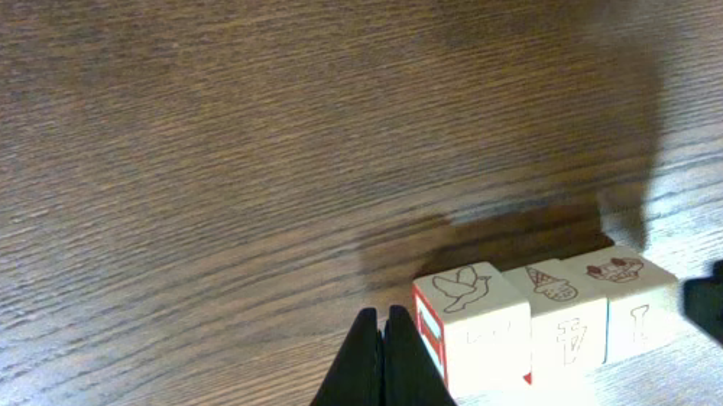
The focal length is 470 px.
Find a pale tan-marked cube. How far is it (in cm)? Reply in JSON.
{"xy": [567, 301], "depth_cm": 16.0}
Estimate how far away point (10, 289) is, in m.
0.135
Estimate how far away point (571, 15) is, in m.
0.164
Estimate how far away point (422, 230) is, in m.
0.168
